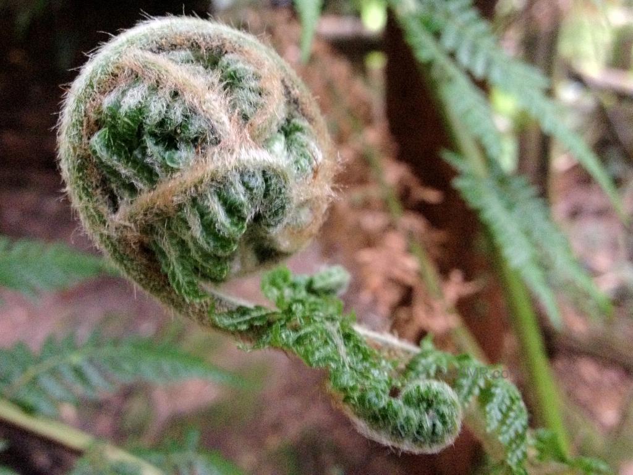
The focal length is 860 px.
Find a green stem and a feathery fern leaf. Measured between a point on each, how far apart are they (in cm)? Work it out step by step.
Green stem: at (508, 274), depth: about 40.9 cm
Feathery fern leaf: at (529, 238), depth: about 39.6 cm
Gap in the image plane: about 1.9 cm
Depth gap = 40.9 - 39.6 = 1.3 cm
Distance = sqrt(gap in the image plane^2 + depth gap^2) = sqrt(1.9^2 + 1.3^2) = 2.3 cm
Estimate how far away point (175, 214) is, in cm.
24.6
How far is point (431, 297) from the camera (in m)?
0.417
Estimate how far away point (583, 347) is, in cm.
48.6
